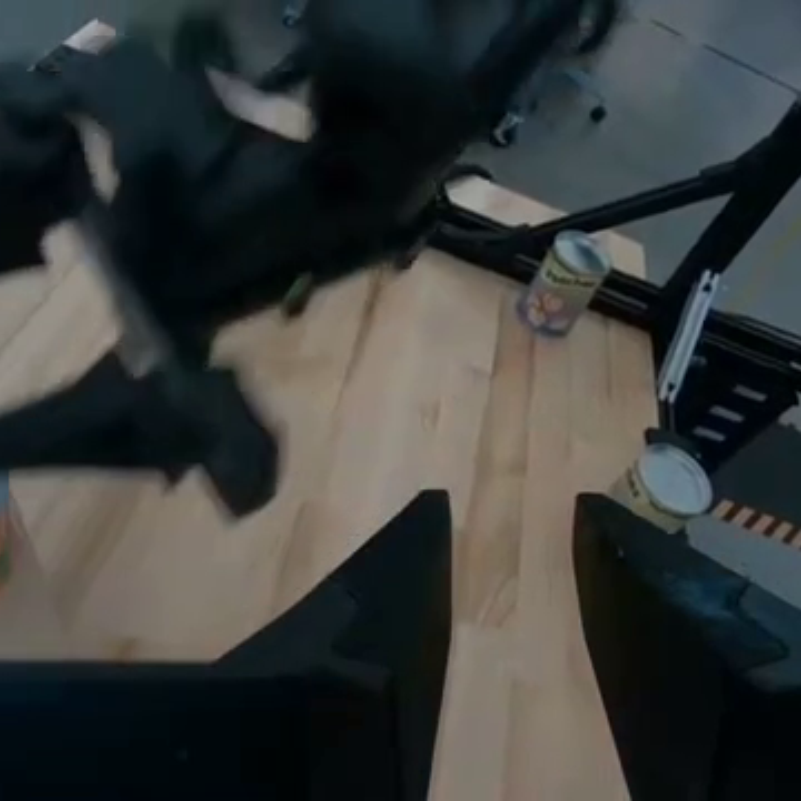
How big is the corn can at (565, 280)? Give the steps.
Physical size ~ 11.7 cm
Opposite edges: (534, 330), (593, 238)
Size in pixels = sqrt((593 - 534)**2 + (330 - 238)**2) = 109 px
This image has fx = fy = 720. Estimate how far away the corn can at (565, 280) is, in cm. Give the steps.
Distance from the camera = focal length * physical size / size in pixels = 720 * 11.7 / 109 = 77.3 cm
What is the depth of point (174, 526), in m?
0.514
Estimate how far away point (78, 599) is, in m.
0.460
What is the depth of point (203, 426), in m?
0.213
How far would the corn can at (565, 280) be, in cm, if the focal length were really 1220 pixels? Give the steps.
Distance from the camera = focal length * physical size / size in pixels = 1220 * 11.7 / 109 = 131.0 cm
